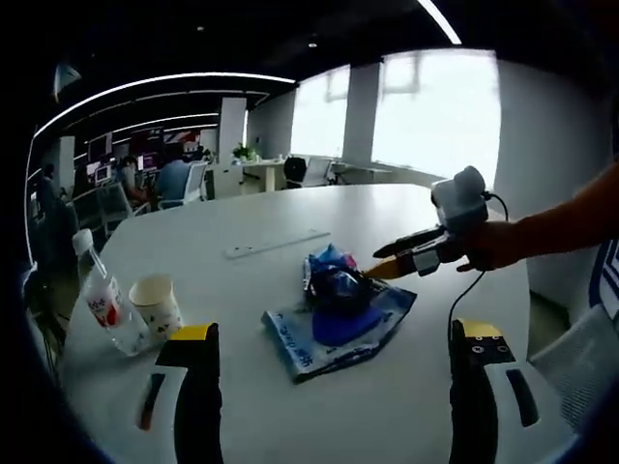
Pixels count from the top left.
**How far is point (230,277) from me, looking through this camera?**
Approx. 35.6 centimeters.

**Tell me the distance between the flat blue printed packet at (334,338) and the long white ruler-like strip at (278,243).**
Approx. 32.1 centimeters.

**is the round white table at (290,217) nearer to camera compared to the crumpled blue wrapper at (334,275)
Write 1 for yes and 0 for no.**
0

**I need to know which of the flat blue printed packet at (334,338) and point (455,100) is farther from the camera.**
Point (455,100).

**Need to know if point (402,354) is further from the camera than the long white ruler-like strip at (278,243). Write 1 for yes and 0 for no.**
0

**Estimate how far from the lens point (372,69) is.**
Approx. 230.5 centimeters.

